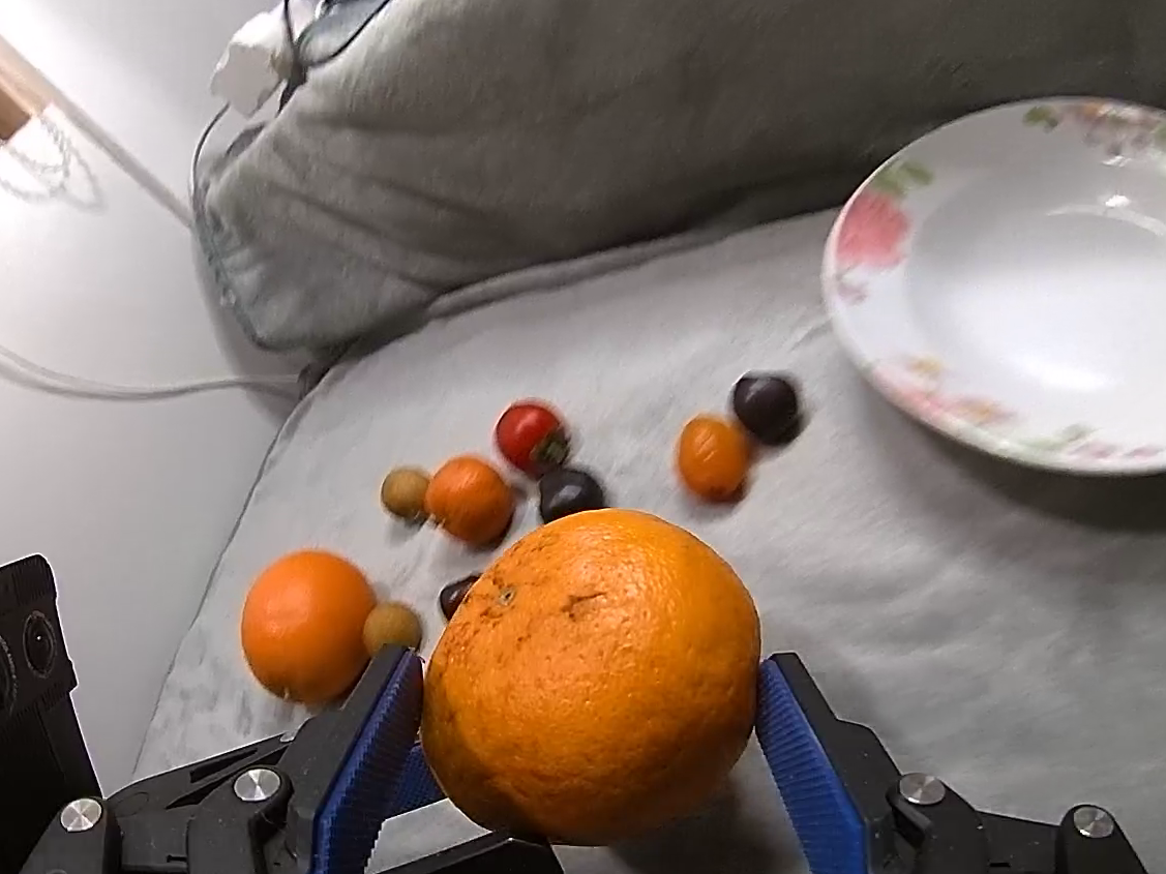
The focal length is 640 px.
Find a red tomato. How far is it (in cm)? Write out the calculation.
Position in the image: (534, 440)
Edges: (501, 452), (562, 422)
Apparent size = sqrt((562 - 501)^2 + (452 - 422)^2) = 68 px
Real size ≈ 2.9 cm
Depth = focal length * real size / apparent size = 640 * 2.9 / 68 = 27.3 cm
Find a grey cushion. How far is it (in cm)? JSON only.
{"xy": [660, 38], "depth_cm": 20.9}
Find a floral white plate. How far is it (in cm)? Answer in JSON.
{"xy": [1074, 285], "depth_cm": 15.9}
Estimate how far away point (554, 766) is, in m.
0.097
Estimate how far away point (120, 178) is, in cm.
39.0
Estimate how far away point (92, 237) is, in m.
0.379
